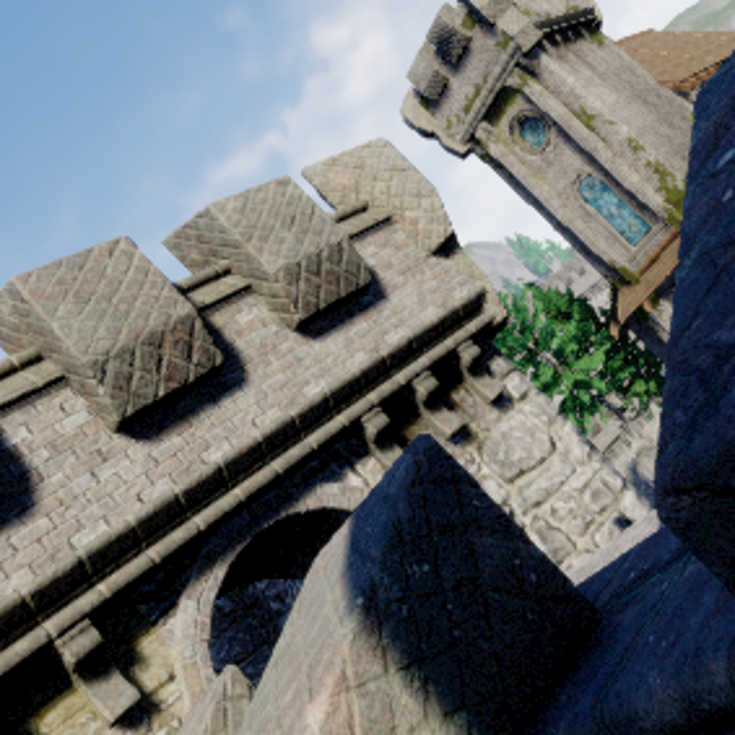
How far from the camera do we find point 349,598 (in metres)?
2.91

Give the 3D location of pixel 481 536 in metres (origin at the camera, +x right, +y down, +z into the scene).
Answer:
(0.44, 0.62, 3.09)

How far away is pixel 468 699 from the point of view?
2.71 meters

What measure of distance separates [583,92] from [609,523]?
27129 millimetres

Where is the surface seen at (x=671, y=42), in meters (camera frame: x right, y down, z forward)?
(17.03, -18.16, 44.40)

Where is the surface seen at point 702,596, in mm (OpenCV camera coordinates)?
(977, 660, 2349)

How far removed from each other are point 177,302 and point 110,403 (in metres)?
1.37

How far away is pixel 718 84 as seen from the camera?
1.90 metres

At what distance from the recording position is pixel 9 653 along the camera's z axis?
23.7ft

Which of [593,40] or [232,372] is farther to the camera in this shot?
[593,40]

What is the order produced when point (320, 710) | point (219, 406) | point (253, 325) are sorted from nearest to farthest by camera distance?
point (320, 710) < point (219, 406) < point (253, 325)

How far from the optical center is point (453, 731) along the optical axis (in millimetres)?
2636

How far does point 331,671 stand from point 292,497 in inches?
266

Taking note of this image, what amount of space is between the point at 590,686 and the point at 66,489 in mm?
6543

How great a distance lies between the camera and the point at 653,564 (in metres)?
3.14

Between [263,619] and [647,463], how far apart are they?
2548cm

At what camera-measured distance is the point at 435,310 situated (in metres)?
11.3

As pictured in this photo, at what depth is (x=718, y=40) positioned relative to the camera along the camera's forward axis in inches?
1759

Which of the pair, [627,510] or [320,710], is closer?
[320,710]

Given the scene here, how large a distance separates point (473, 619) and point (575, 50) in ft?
121

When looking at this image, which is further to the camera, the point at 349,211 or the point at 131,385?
the point at 349,211

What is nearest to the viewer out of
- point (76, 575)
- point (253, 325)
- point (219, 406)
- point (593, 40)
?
point (76, 575)

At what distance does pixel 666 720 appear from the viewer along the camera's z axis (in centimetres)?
212
